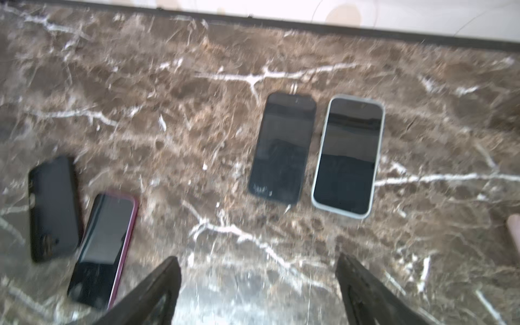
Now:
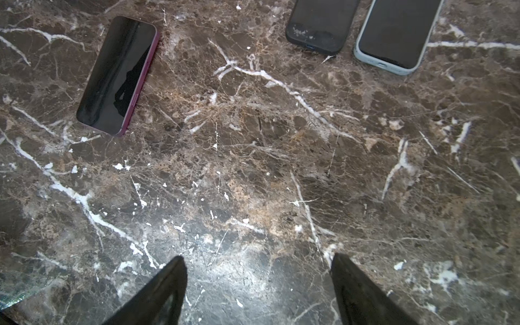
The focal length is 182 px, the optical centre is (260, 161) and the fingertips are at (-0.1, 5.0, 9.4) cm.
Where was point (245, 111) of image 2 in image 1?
[221, 270]
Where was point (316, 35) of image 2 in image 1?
[274, 190]
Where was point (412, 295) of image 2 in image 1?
out of view
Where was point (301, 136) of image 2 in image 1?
[276, 291]
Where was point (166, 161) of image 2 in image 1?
out of view
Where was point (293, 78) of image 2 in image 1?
[261, 231]
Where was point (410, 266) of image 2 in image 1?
out of view
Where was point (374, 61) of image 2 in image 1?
[330, 209]
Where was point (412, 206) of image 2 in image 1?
out of view
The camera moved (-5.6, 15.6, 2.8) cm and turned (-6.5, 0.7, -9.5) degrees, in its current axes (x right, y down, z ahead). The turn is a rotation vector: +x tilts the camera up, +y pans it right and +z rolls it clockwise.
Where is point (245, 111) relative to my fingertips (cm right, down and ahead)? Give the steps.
In image 1: (221, 270)
Lens distortion: small, but non-square pixels can throw off triangulation
Depth ≈ 22.8 cm
Right of the camera ≈ -1.9 cm
Down from the camera ≈ -5.8 cm
Offset = (right, down, depth) − fingertips = (-1.9, -5.8, 22.8) − (-0.1, 5.0, 9.4) = (-1.8, -10.8, 13.4) cm
Would closing now pinch that exact spot? no
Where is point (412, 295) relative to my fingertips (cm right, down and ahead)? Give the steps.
In image 1: out of view, so can't triangulate
Depth ≈ 19.3 cm
Right of the camera ≈ 16.3 cm
Down from the camera ≈ 13.4 cm
Offset = (right, down, depth) − fingertips = (16.3, 13.4, 19.3) − (-0.1, 5.0, 9.4) = (16.4, 8.4, 9.9) cm
Would closing now pinch that exact spot? no
